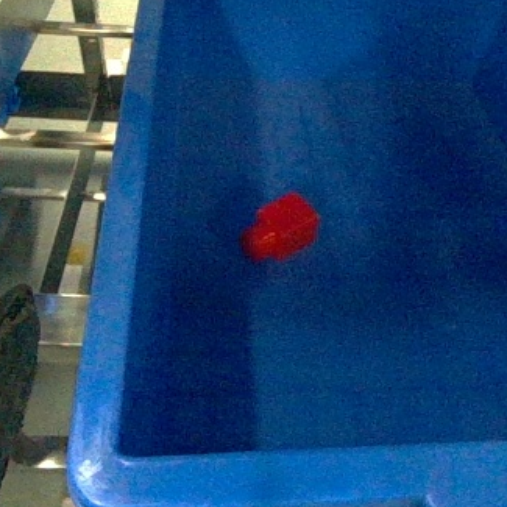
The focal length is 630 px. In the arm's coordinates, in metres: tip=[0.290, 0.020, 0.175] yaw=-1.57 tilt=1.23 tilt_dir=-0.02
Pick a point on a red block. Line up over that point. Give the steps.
Red block: at (281, 230)
Spot straight below the gripper: (250, 495)
Offset right in the picture ≈ 0.031 m
Offset up in the picture ≈ 0.217 m
Picture right, in the arm's axes = (cos(yaw), sin(yaw)) = (cos(-1.57), sin(-1.57)) = (0.001, -1.000)
Picture up, in the arm's axes = (-sin(yaw), cos(yaw)) = (1.000, 0.001)
Move = offset right × picture right + offset up × picture up = 0.031 × (0.001, -1.000) + 0.217 × (1.000, 0.001) = (0.217, -0.031) m
Goal = tip + move = (0.290, 0.020) + (0.217, -0.031) = (0.507, -0.011) m
Length of the move = √(0.217² + (-0.031)²) = 0.219 m
Lined up already (within 0.02 m)? 0.219 ≥ 0.02, so no
